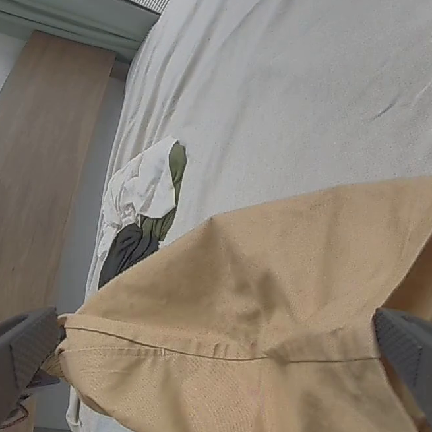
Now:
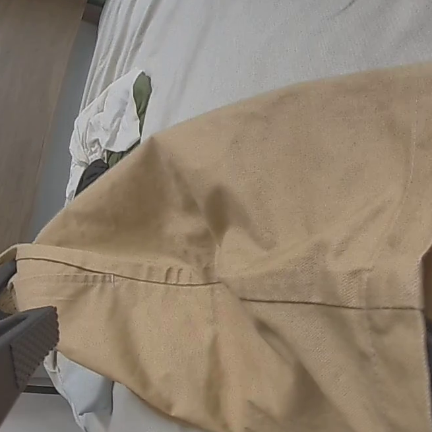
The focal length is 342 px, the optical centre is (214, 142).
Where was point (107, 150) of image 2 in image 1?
[141, 215]
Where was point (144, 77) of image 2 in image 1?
[179, 147]
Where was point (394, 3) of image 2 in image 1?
[425, 116]
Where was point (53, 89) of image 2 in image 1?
[81, 144]
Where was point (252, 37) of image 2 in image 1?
[291, 127]
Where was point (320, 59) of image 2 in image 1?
[357, 159]
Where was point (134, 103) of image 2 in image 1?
[169, 172]
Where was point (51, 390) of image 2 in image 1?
out of view
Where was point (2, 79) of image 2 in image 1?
[32, 133]
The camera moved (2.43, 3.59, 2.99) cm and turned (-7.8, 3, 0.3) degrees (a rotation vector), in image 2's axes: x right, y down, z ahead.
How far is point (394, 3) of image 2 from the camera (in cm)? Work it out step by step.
Same point in image 1: (425, 116)
Lens distortion: too large to triangulate
Depth ≈ 18.2 cm
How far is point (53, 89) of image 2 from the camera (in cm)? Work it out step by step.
Same point in image 1: (81, 144)
Lens distortion: too large to triangulate
Depth ≈ 115.6 cm
